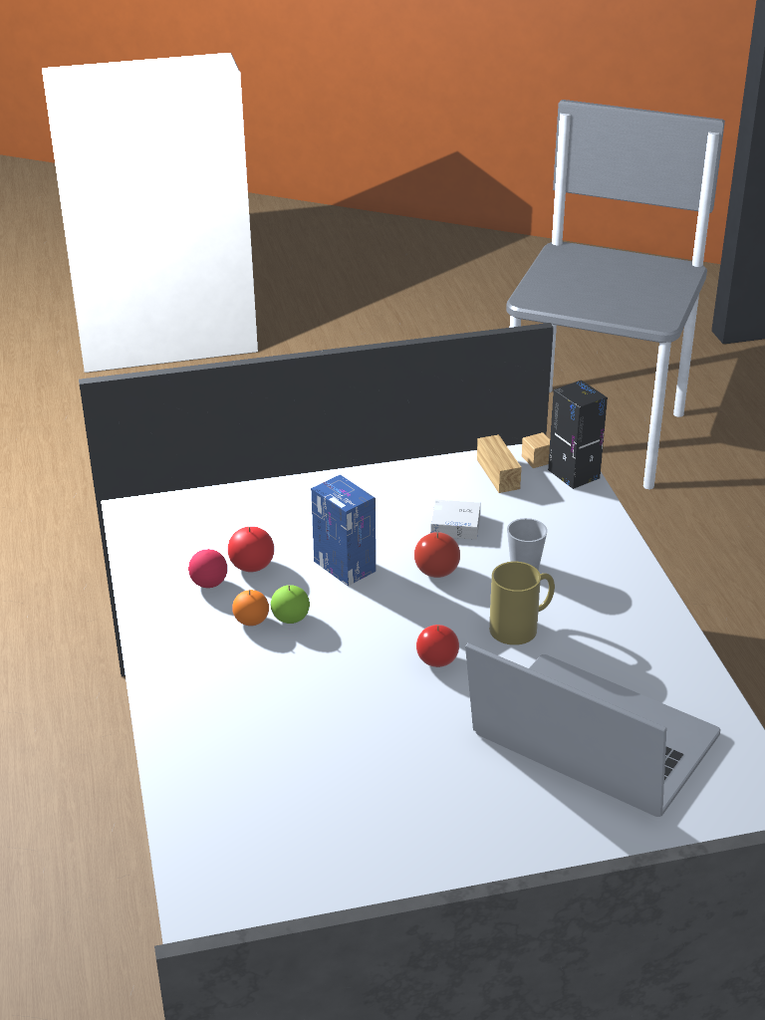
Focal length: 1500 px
Measured in 3D, the distance from the box @ (456, 518) to the block @ (498, 463) is 0.5 feet.
The block @ (498, 463) lies at roughly 9.1 feet from the camera.
In this image, the depth of the box @ (456, 518) is roughly 8.8 feet.
The camera is separated from the surface at (611, 447) by 13.3 feet.
